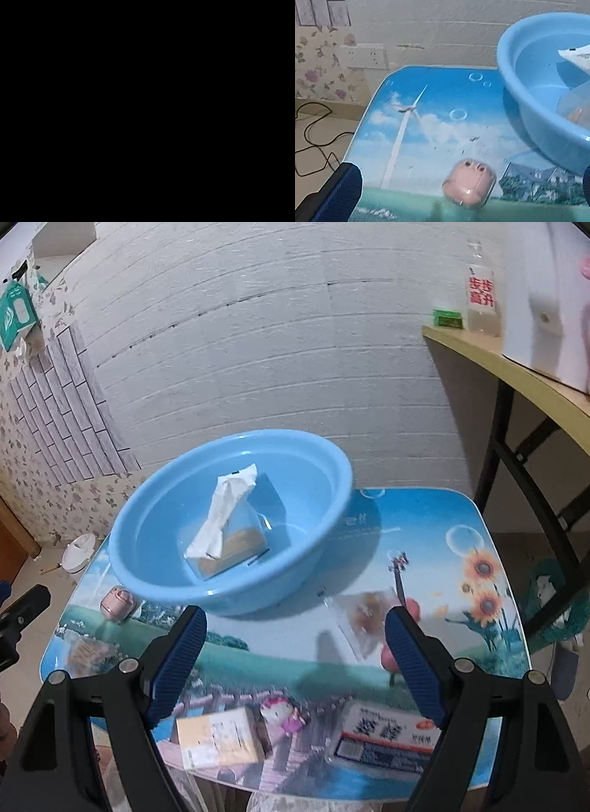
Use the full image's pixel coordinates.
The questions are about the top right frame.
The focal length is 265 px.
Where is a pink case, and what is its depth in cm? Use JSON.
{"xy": [469, 182], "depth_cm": 22.4}
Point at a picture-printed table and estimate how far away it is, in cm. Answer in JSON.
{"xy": [429, 106], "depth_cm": 34.2}
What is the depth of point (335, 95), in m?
0.988
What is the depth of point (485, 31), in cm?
75.6
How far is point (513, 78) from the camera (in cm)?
22.7
